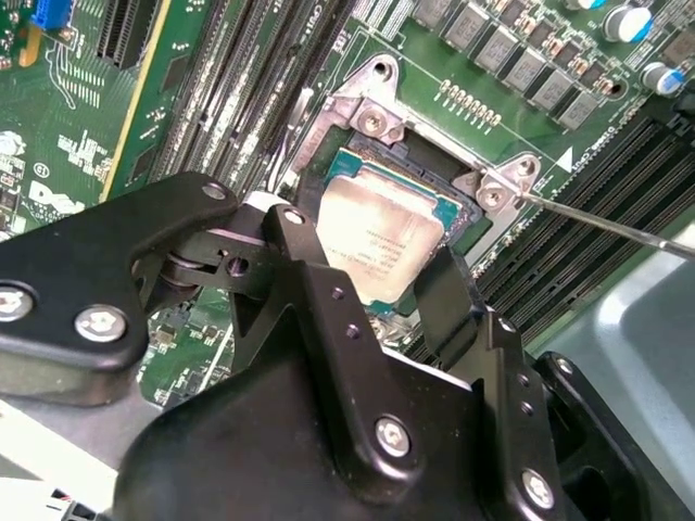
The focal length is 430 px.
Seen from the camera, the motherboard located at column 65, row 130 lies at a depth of 13.9 cm.
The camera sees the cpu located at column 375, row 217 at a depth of 14.1 cm.
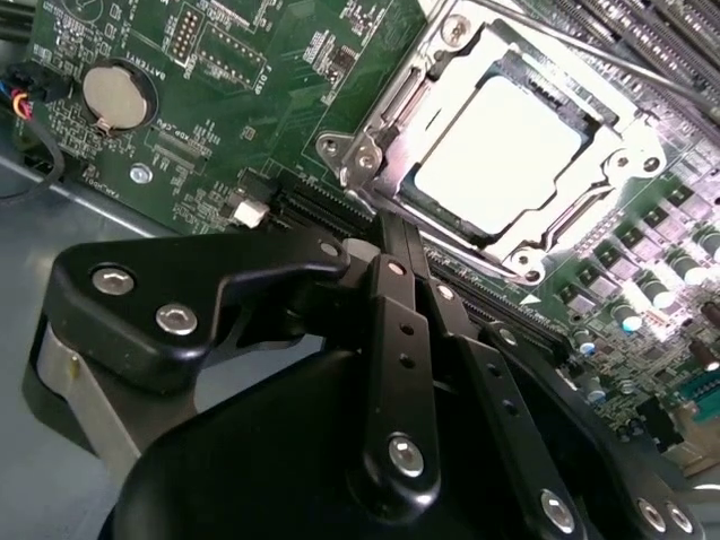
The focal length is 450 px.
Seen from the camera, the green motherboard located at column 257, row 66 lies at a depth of 13.9 cm.
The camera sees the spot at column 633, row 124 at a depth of 14.3 cm.
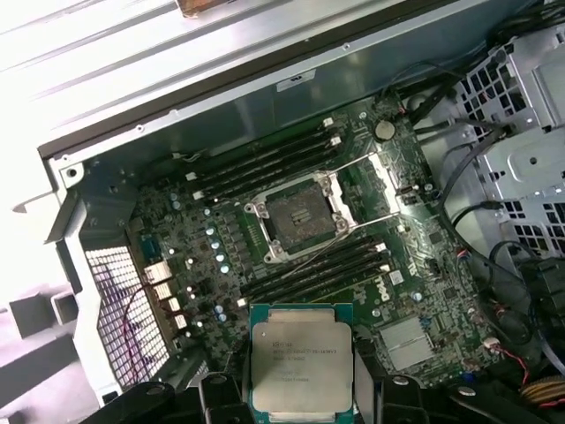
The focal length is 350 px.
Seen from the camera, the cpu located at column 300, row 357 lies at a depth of 14.9 cm.
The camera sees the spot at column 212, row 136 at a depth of 30.1 cm.
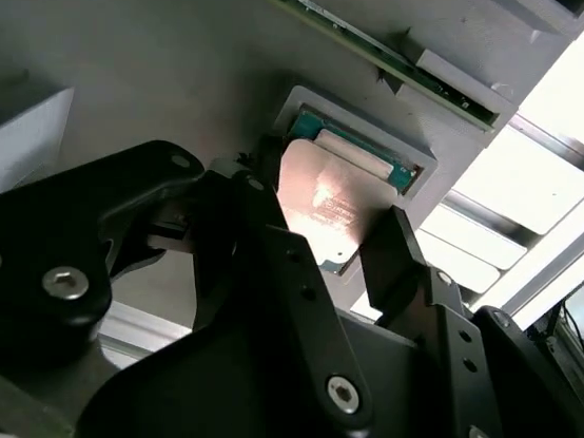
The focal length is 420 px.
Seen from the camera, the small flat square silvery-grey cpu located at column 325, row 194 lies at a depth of 14.3 cm.
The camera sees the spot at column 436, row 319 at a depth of 9.5 cm.
